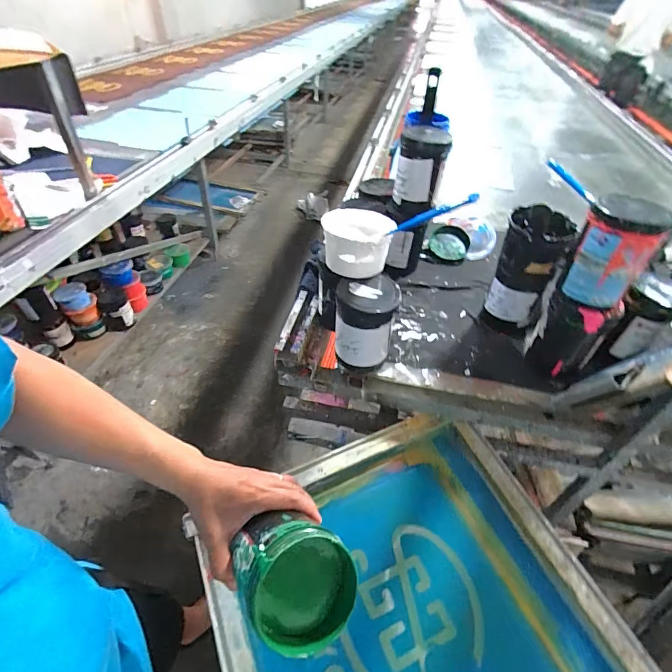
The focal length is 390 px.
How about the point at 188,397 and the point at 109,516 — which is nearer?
the point at 109,516

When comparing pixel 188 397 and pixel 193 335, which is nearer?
pixel 188 397

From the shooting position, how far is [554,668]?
1.865 feet

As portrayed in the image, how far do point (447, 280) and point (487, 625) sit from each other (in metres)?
0.743

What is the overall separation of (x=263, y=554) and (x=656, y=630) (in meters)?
1.396

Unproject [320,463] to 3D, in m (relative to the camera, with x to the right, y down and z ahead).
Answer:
(-0.029, 0.237, 0.735)

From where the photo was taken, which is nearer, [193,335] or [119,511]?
[119,511]

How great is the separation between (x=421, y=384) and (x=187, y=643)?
94.8 centimetres

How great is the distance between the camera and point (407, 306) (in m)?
0.923

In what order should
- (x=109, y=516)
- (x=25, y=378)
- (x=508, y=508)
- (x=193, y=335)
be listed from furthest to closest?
(x=193, y=335) > (x=109, y=516) > (x=508, y=508) > (x=25, y=378)

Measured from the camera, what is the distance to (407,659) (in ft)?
1.874

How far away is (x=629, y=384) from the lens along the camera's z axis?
623mm

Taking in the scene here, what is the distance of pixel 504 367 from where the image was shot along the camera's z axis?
79.4 cm

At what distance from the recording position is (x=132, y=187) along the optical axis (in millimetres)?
1344

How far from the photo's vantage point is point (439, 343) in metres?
0.844

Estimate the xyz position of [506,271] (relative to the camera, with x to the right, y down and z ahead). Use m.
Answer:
(0.354, -0.133, 0.819)

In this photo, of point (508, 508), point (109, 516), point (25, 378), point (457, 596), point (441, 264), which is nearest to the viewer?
point (25, 378)

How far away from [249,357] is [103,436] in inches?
60.02

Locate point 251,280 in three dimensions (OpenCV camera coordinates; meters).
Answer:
(-0.525, -0.347, 2.443)

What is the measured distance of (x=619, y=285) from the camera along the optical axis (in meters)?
0.640

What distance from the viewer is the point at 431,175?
0.862 meters

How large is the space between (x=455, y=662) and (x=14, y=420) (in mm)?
649

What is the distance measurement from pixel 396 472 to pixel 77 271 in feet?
4.865
